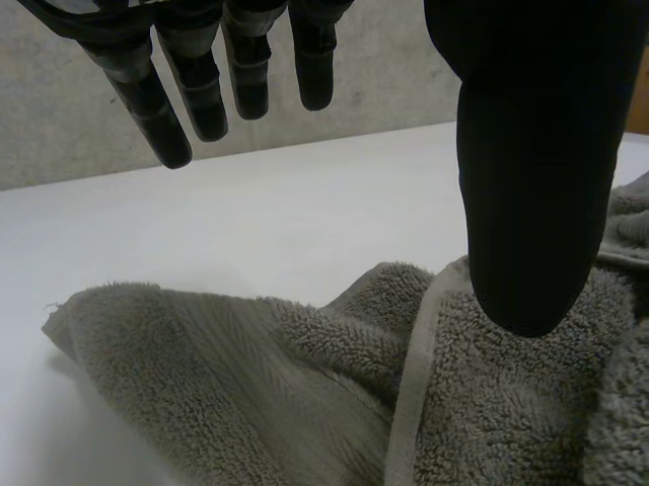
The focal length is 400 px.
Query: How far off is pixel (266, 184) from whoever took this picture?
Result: Pixel (266, 184) sits about 53.1 cm away.
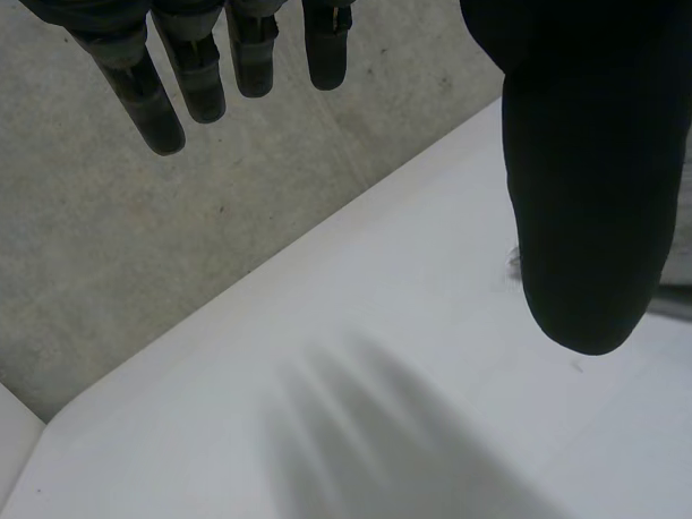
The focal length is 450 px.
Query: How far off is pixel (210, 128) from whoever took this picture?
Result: Pixel (210, 128) sits about 61.9 cm away.
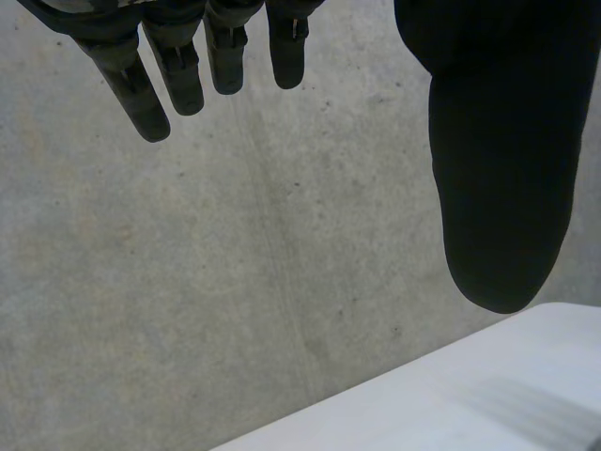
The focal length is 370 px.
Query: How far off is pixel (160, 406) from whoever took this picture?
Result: Pixel (160, 406) sits about 63.5 cm away.
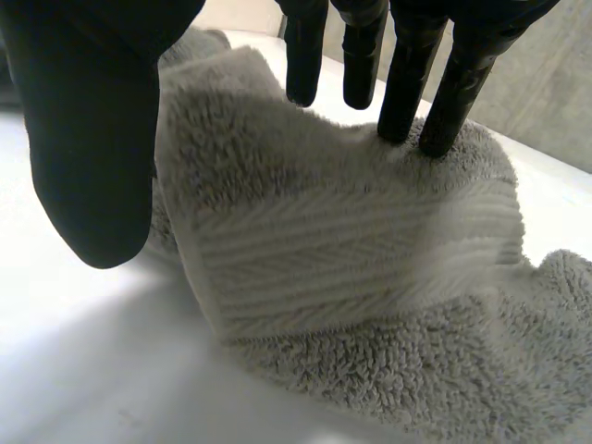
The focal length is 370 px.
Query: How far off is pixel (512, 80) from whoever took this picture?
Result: Pixel (512, 80) sits about 62.7 cm away.
